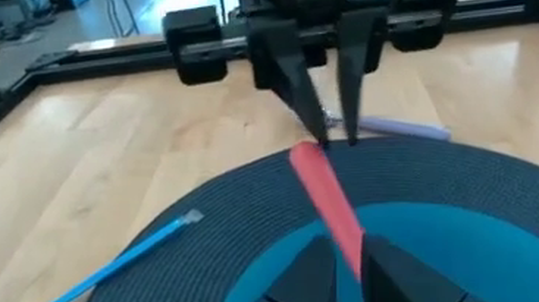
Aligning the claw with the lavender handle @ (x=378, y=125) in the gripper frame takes 6.5 cm to the right and 6.3 cm down.
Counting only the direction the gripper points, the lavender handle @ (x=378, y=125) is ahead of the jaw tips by 35.1 cm.
